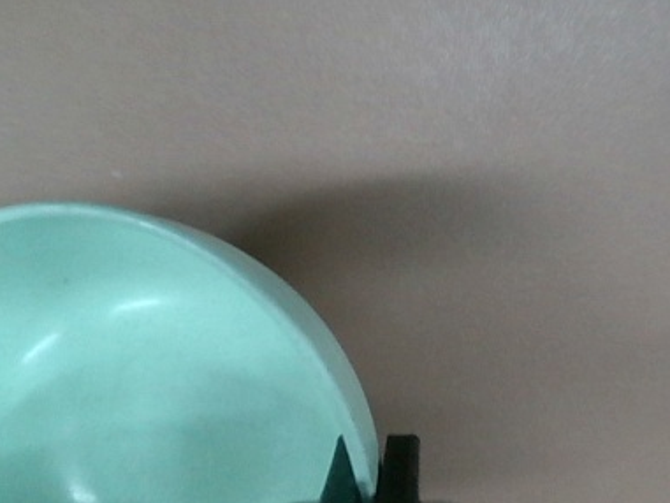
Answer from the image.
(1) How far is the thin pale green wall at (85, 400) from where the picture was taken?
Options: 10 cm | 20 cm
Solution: 20 cm
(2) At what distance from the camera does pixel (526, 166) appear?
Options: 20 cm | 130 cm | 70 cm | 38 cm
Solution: 20 cm
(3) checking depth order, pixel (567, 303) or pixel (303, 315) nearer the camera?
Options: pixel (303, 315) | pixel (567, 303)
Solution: pixel (303, 315)
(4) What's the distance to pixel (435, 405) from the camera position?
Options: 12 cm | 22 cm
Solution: 22 cm
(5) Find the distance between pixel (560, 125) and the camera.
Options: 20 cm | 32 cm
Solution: 20 cm
